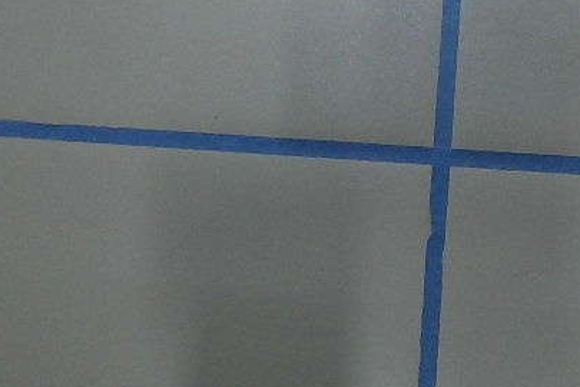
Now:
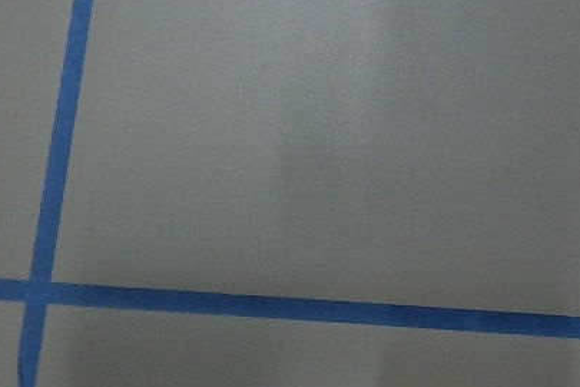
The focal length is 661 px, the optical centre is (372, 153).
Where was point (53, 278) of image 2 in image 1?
[453, 146]
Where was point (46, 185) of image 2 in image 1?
[442, 69]
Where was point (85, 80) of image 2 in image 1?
out of view
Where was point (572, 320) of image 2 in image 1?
out of view
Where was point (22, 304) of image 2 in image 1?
[429, 167]
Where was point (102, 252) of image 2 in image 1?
[492, 124]
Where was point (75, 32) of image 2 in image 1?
out of view
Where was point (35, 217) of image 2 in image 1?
[434, 95]
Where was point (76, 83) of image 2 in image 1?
out of view
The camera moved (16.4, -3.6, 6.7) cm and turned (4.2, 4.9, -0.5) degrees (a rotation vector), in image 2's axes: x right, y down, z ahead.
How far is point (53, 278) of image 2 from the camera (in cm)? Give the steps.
In image 1: (453, 146)
Lens distortion: small
With the camera's turn undone = (453, 146) rotated by (-4.2, -4.9, 0.5) degrees = (396, 195)
Shift in x = 396 − 53 = 343 px
Pixels from centre = 396 − 372 = 24 px
Depth = (focal length × move right − pixels from centre × move ahead) ÷ shift = (661 × 16.4 − 24 × 6.7) ÷ 343 = (10840.4 − 160.8) ÷ 343 = 10679.6 ÷ 343 = 31.1 cm
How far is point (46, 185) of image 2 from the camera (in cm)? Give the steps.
In image 1: (442, 69)
Lens distortion: small
With the camera's turn undone = (442, 69) rotated by (-4.2, -4.9, 0.5) degrees = (385, 119)
Shift in x = 385 − 46 = 339 px
Pixels from centre = 385 − 372 = 13 px
Depth = (focal length × move right − pixels from centre × move ahead) ÷ shift = (661 × 16.4 − 13 × 6.7) ÷ 339 = (10840.4 − 87.1) ÷ 339 = 10753.3 ÷ 339 = 31.7 cm
